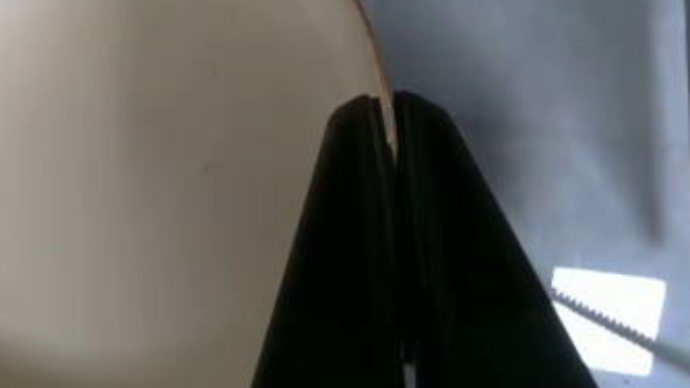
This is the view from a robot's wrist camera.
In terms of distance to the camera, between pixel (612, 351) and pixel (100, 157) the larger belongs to pixel (612, 351).
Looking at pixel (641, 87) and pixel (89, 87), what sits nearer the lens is pixel (89, 87).
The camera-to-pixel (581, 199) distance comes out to 744 millimeters.
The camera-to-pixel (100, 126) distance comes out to 186 millimeters.
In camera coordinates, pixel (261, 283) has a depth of 177 millimeters.
